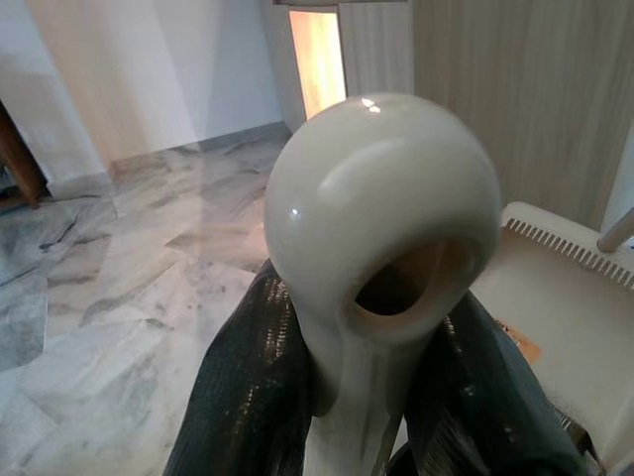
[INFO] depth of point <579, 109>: 76.3 cm
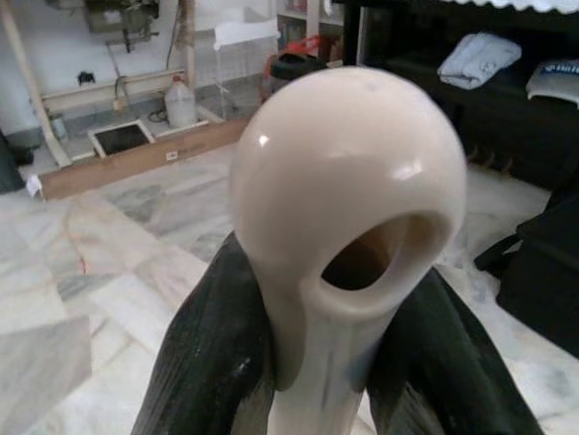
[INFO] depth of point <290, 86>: 6.5 cm
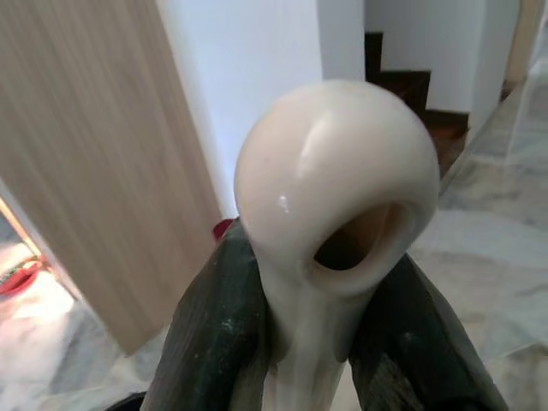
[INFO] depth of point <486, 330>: 92.5 cm
